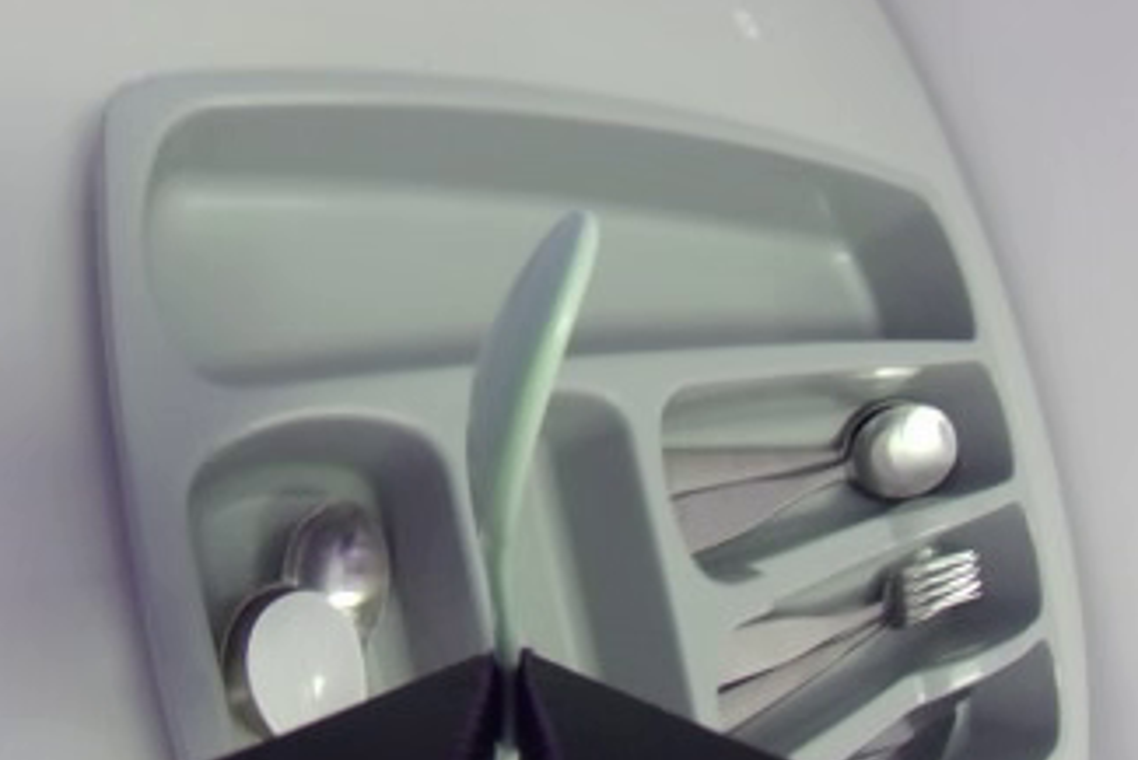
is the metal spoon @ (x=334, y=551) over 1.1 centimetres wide yes
